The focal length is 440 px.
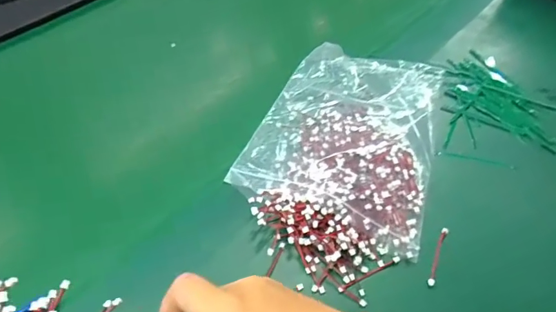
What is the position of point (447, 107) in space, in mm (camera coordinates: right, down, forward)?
(185, -53, 482)

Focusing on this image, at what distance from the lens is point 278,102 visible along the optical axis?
0.471 meters

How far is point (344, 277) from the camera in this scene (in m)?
0.350

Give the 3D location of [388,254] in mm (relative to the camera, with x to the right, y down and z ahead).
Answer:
(91, 81, 363)

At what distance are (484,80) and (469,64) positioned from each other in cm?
3.7

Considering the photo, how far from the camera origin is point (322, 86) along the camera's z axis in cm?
48.7

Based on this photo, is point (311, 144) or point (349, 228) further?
point (311, 144)

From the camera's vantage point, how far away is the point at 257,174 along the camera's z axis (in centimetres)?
39.1

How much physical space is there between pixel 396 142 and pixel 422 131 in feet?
0.158

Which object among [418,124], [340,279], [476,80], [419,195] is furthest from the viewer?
[476,80]

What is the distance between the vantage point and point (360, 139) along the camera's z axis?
0.423 m

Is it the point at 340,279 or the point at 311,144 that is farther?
the point at 311,144

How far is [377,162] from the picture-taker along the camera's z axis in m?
0.407

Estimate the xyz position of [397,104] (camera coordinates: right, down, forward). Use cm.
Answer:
(12.6, -5.4, 46.4)

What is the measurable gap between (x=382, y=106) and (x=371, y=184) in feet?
0.375

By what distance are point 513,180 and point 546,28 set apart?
26.9 centimetres

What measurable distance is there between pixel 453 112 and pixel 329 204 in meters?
0.208

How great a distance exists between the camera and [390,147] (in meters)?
0.416

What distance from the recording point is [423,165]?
0.418 metres

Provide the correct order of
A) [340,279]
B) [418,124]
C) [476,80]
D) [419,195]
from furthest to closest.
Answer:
[476,80], [418,124], [419,195], [340,279]

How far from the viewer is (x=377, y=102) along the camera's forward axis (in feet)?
1.549
